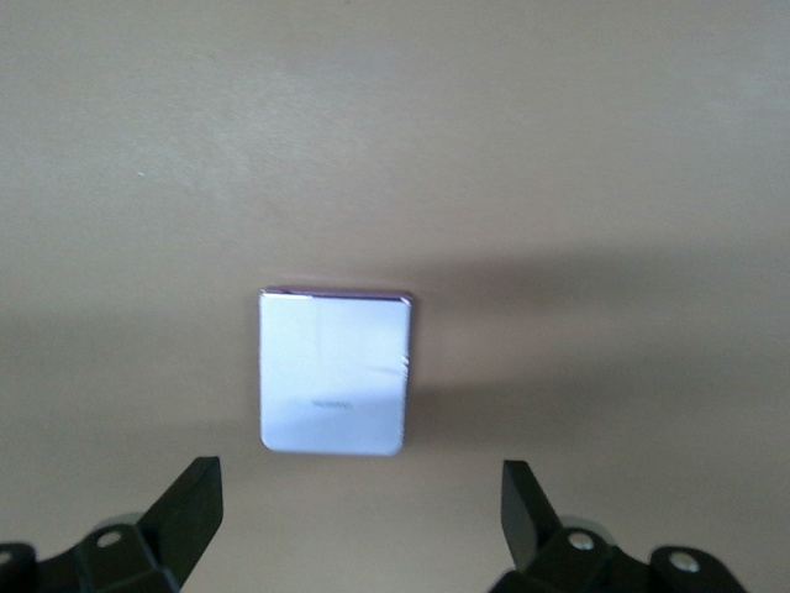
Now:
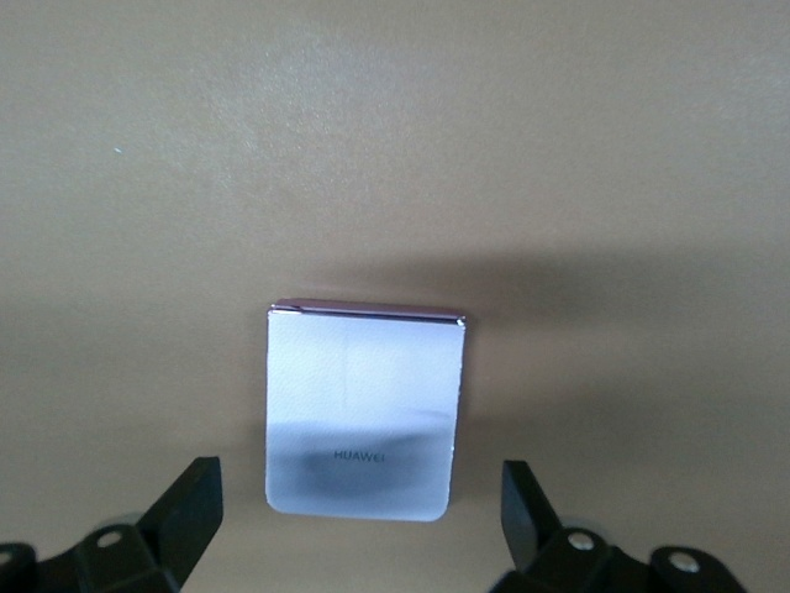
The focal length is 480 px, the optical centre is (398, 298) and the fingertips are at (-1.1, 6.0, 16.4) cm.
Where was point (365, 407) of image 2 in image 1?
[336, 367]
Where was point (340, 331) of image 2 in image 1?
[315, 309]
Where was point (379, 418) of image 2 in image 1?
[347, 375]
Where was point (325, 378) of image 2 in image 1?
[305, 345]
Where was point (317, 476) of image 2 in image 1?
[301, 422]
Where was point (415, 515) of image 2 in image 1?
[377, 450]
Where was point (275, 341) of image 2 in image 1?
[266, 317]
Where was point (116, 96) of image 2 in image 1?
[140, 133]
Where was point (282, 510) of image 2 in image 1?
[274, 449]
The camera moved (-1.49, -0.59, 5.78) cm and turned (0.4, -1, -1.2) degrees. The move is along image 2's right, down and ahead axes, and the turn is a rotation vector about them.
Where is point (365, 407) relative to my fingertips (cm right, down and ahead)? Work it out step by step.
In image 1: (336, 367)
Lens distortion: small
Corrected for the turn = (336, 367) rotated by (-0.4, 1, 1.2) degrees = (343, 369)
Shift in y = 369 - 407 = -38 px
Pixels from centre = 369 - 298 = 71 px
Depth = (focal length * move down - pixels from centre * move ahead) / shift = (480 * (-0.59) - 71 * 5.78) / (-38) = (-283.2 - 410.38) / (-38) = -693.58 / (-38) = 18.3 cm
Right of the camera = (x - centre x) * depth / focal length = (365 - 398) * 18.3 / 480 = -1.3 cm
Down from the camera = (y - centre y) * depth / focal length = (407 - 298) * 18.3 / 480 = 4.2 cm
Offset = (right, down, depth) - fingertips = (-1.3, 4.2, 18.3) - (-1.1, 6.0, 16.4) = (-0.2, -1.8, 1.9) cm
Would the fingertips close on that exact spot? no
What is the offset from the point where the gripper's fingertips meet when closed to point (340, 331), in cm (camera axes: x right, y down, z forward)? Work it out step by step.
In image 1: (315, 309)
Lens distortion: small
Corrected for the turn = (315, 309) rotated by (-0.4, 1, 1.2) degrees = (323, 311)
Shift in y = 311 - 331 = -20 px
Pixels from centre = 311 - 298 = 13 px
Depth = (focal length * move down - pixels from centre * move ahead) / shift = (480 * (-0.59) - 13 * 5.78) / (-20) = (-283.2 - 75.14) / (-20) = -358.34 / (-20) = 17.9 cm
Right of the camera = (x - centre x) * depth / focal length = (340 - 398) * 17.9 / 480 = -2.2 cm
Down from the camera = (y - centre y) * depth / focal length = (331 - 298) * 17.9 / 480 = 1.2 cm
Offset = (right, down, depth) - fingertips = (-2.2, 1.2, 17.9) - (-1.1, 6.0, 16.4) = (-1.1, -4.8, 1.5) cm
Would the fingertips close on that exact spot? no
